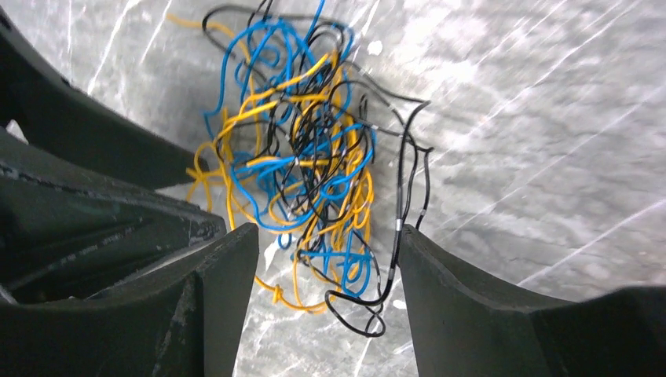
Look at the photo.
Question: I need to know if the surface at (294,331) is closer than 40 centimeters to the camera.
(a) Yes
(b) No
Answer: a

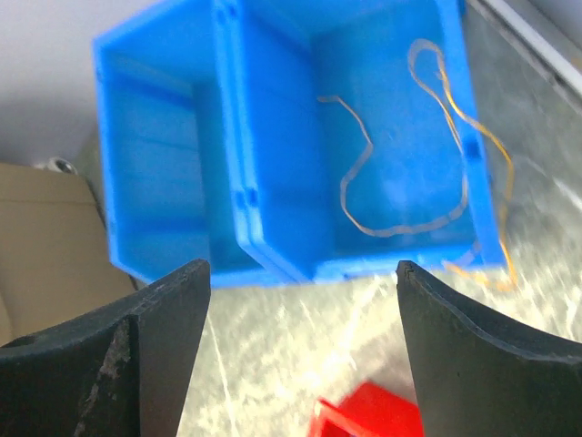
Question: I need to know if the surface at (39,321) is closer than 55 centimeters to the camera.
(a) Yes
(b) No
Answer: a

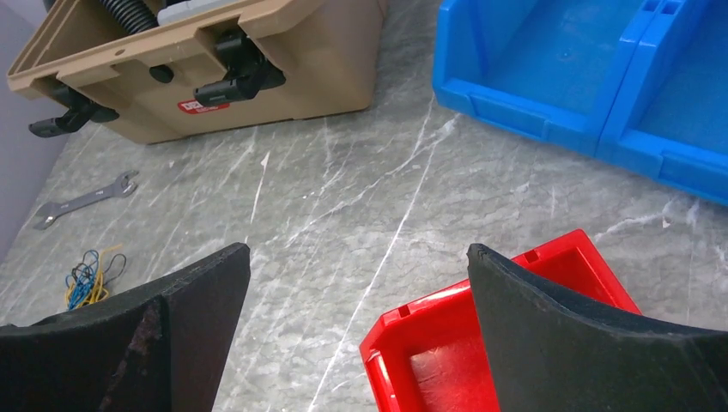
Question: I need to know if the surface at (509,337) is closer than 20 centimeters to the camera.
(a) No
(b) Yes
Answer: b

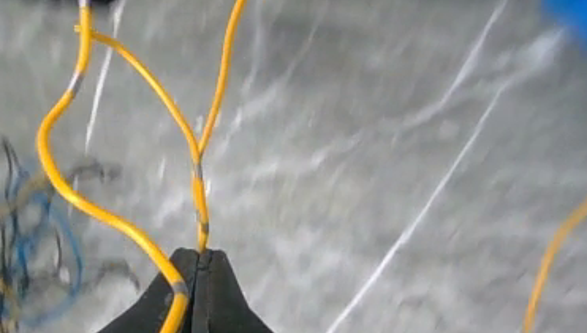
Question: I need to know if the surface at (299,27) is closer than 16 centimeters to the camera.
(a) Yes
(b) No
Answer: b

